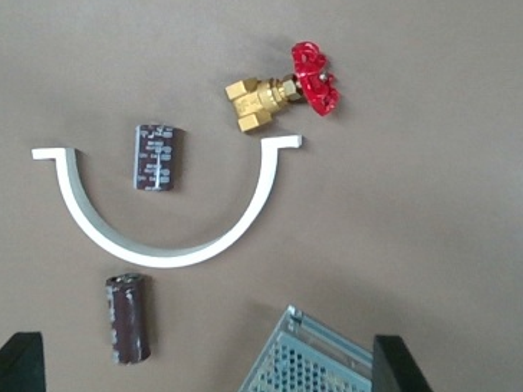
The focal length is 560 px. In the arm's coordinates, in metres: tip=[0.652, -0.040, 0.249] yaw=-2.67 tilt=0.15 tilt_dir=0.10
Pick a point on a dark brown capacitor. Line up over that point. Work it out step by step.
Dark brown capacitor: at (125, 290)
Where the gripper would land: (277, 224)
Gap right in the picture ≈ -0.112 m
Gap up in the picture ≈ -0.046 m
Picture right, in the arm's axes = (cos(yaw), sin(yaw)) = (cos(-2.67), sin(-2.67)) = (-0.891, -0.454)
Picture up, in the arm's axes = (-sin(yaw), cos(yaw)) = (0.454, -0.891)
Move = gap right × picture right + gap up × picture up = -0.112 × (-0.891, -0.454) + (-0.046) × (0.454, -0.891) = (0.079, 0.092) m
New position = tip + move = (0.652, -0.040) + (0.079, 0.092) = (0.731, 0.052) m
Length of the move = √(0.079² + 0.092²) = 0.121 m
Lined up to begin with (within 0.02 m)? 0.121 ≥ 0.02, so no
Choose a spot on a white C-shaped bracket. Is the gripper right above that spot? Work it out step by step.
White C-shaped bracket: at (150, 256)
Where the gripper would land: (277, 224)
Gap right in the picture ≈ -0.092 m
Gap up in the picture ≈ -0.020 m
Picture right, in the arm's axes = (cos(yaw), sin(yaw)) = (cos(-2.67), sin(-2.67)) = (-0.891, -0.454)
Picture up, in the arm's axes = (-sin(yaw), cos(yaw)) = (0.454, -0.891)
Move = gap right × picture right + gap up × picture up = -0.092 × (-0.891, -0.454) + (-0.020) × (0.454, -0.891) = (0.073, 0.060) m
New position = tip + move = (0.652, -0.040) + (0.073, 0.060) = (0.725, 0.020) m
Length of the move = √(0.073² + 0.060²) = 0.094 m
Lined up (within 0.02 m)? 0.094 ≥ 0.02, so no
